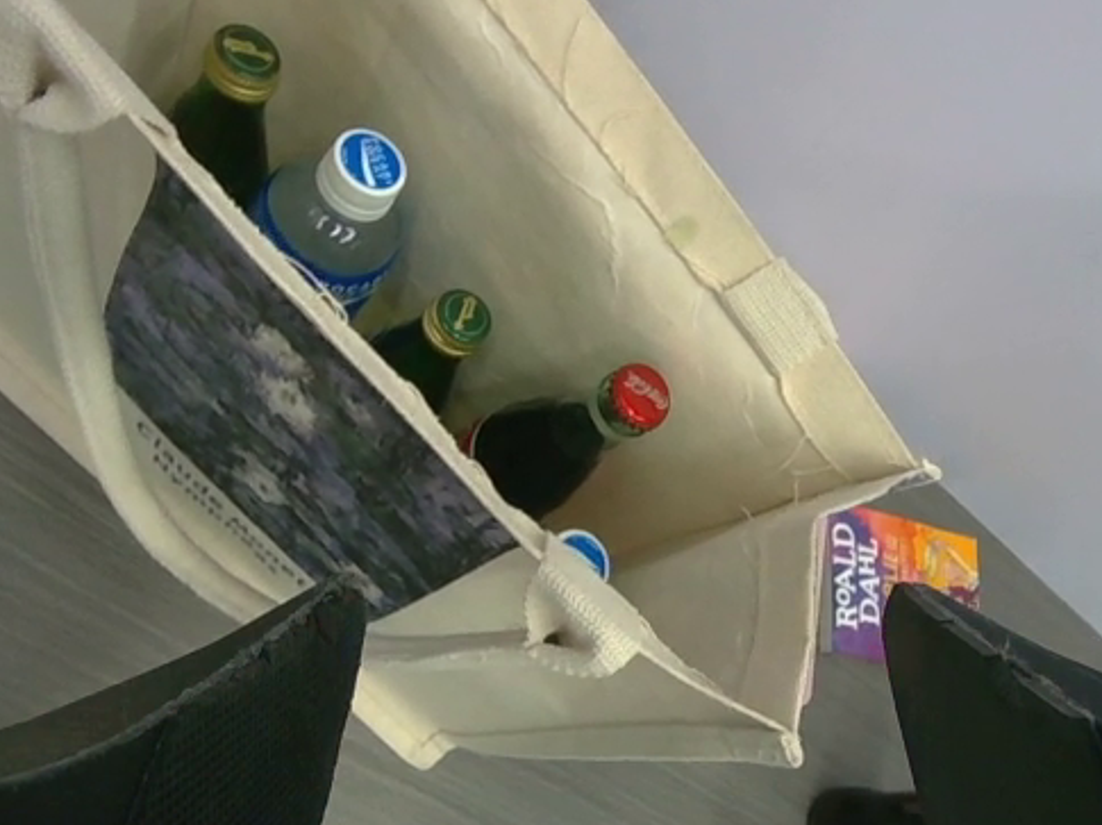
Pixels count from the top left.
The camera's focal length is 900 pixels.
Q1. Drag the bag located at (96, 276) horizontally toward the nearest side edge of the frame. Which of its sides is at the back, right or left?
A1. right

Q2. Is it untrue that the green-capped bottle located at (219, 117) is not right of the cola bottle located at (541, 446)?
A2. no

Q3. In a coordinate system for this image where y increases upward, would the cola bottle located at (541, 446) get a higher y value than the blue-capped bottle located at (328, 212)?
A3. no

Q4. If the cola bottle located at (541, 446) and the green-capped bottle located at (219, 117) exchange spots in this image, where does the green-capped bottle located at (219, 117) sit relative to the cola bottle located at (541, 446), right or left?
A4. right

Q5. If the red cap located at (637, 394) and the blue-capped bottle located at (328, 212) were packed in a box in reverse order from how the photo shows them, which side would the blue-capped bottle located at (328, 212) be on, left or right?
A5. right

